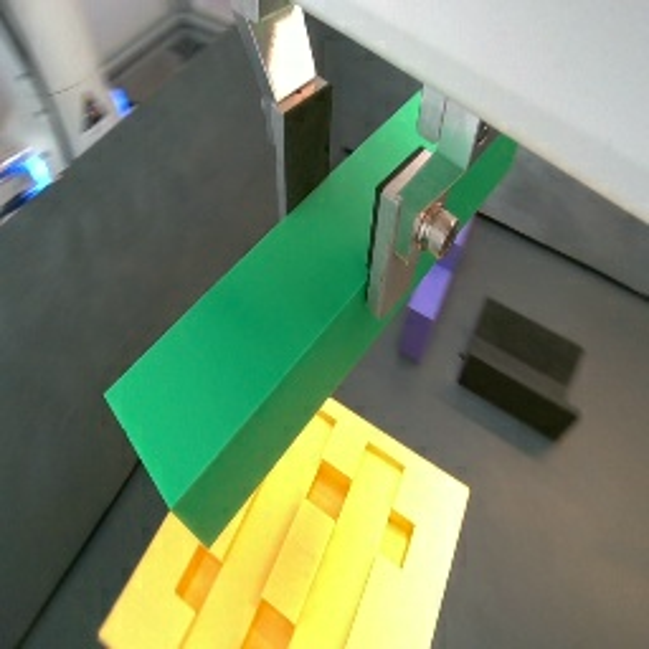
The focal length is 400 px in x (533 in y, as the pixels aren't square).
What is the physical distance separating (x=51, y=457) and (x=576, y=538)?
512 millimetres

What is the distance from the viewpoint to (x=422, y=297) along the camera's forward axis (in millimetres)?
446

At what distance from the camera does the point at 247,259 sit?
0.152m

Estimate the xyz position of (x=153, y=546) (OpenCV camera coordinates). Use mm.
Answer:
(-139, 139, 334)

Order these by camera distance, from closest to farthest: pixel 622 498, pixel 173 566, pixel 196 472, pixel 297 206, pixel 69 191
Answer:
pixel 196 472
pixel 297 206
pixel 173 566
pixel 69 191
pixel 622 498

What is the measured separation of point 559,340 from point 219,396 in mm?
463

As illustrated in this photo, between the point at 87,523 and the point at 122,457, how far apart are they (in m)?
0.054

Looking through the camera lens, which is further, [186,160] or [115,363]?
[186,160]

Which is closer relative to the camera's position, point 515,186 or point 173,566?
point 173,566

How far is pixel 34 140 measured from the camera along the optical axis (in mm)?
518

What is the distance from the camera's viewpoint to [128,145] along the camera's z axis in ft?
1.401

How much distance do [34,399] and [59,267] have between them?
0.095 meters

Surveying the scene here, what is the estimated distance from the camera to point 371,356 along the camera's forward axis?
1.600 ft

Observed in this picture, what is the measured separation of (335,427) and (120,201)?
288 mm

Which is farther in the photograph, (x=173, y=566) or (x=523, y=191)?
(x=523, y=191)

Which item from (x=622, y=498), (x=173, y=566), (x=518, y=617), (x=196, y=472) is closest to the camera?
(x=196, y=472)

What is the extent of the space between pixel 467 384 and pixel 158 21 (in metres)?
0.925

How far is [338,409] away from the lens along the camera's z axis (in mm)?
396

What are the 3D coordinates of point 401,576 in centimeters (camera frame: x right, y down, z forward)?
(7.1, 15.6, 32.9)

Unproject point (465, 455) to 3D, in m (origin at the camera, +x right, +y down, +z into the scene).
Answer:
(0.162, 0.105, 0.433)

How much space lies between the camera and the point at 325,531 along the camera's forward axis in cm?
34.4

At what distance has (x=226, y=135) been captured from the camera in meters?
0.511

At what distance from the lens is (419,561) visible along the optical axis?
33.4 centimetres
